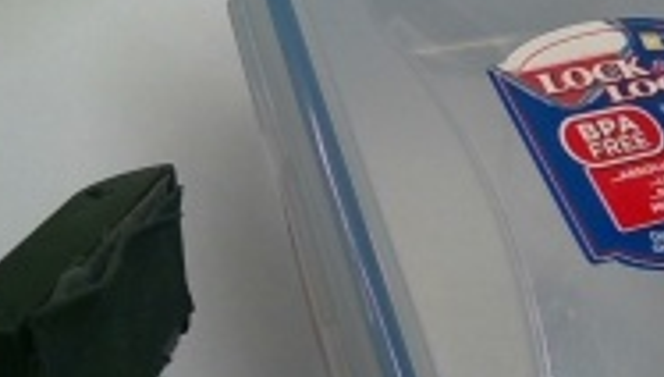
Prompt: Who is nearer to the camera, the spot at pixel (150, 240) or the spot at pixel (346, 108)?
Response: The spot at pixel (150, 240)

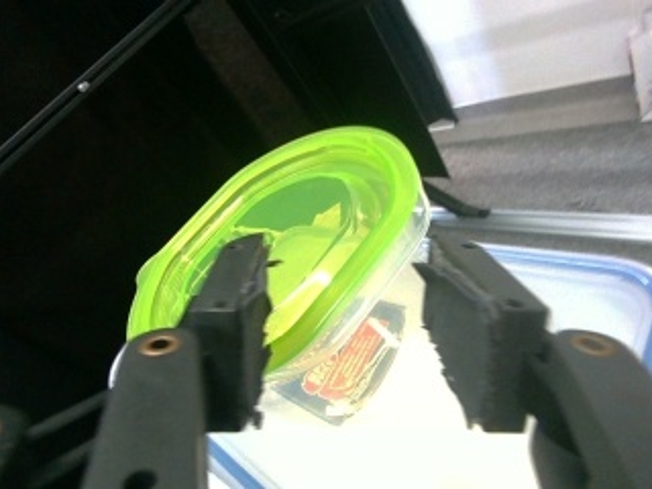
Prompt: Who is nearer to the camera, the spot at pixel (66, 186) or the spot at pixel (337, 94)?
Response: The spot at pixel (66, 186)

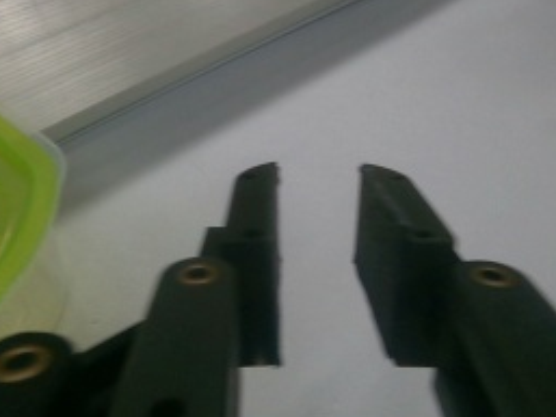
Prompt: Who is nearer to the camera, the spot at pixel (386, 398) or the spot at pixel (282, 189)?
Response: The spot at pixel (386, 398)

